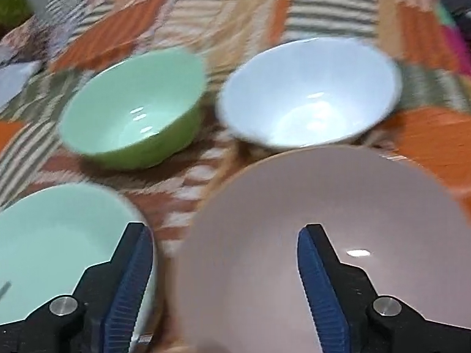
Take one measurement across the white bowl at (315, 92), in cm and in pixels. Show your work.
Physical size ≈ 14.7 cm
Edge pixels: (216, 104), (401, 81)
Size in pixels = √((401 − 216)² + (104 − 81)²) = 186 px
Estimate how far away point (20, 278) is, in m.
0.252
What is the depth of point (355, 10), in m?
0.478
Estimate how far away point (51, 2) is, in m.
1.097
